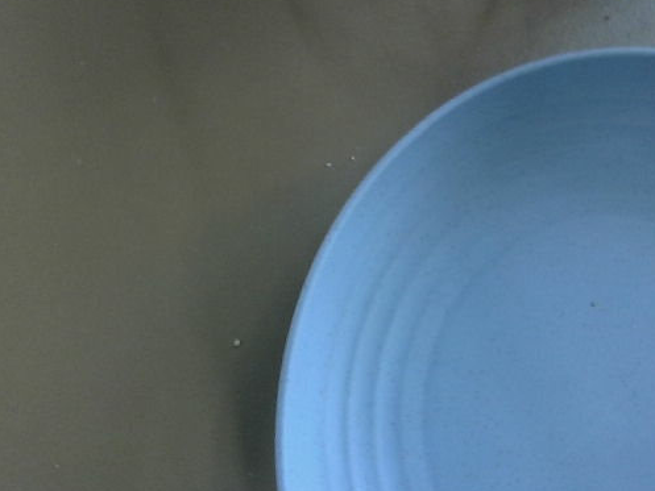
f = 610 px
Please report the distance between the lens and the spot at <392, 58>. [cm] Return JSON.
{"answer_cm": 20.7}
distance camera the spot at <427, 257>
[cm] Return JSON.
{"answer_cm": 18.7}
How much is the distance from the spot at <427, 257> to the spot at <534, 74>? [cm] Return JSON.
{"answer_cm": 6.2}
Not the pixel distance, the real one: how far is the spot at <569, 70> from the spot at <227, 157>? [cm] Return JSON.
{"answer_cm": 10.7}
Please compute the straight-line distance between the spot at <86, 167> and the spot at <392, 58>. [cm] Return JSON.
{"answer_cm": 10.4}
